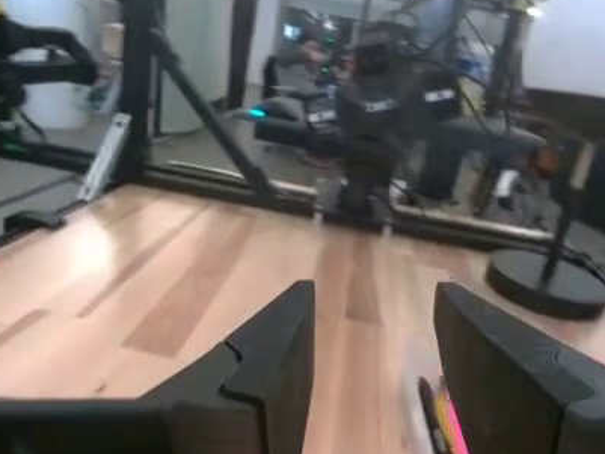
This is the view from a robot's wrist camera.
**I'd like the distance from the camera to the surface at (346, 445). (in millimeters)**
332 mm

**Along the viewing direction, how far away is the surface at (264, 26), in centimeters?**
440.3 cm

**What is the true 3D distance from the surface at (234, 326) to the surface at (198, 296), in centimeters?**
6.1 cm

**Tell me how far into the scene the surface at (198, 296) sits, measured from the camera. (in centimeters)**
49.0 cm

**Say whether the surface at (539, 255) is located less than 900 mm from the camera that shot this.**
Yes

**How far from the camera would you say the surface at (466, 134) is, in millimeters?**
1210 mm

